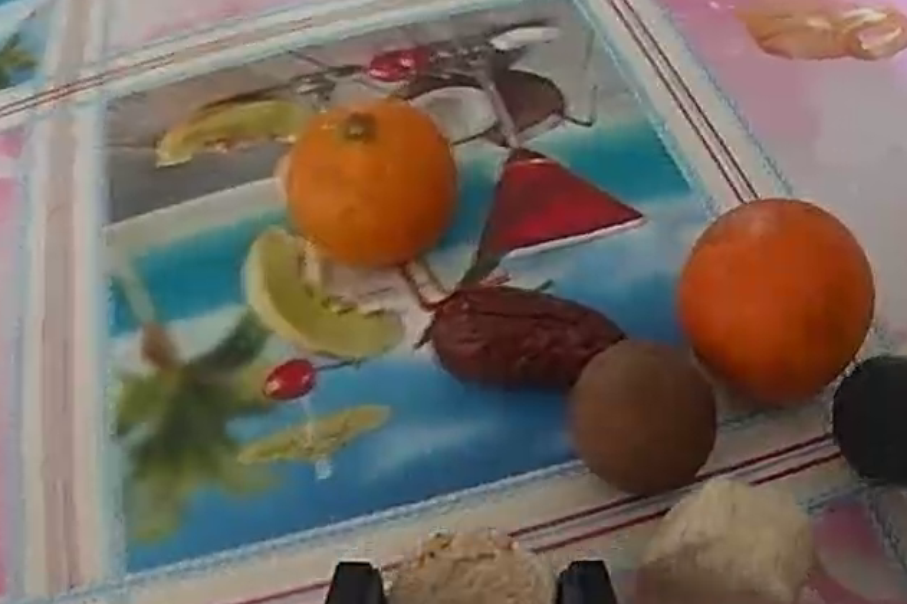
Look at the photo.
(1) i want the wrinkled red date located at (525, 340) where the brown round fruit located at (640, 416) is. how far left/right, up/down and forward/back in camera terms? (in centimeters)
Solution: 1.6 cm to the right, then 1.1 cm down, then 1.5 cm back
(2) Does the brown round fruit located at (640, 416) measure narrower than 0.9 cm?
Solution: no
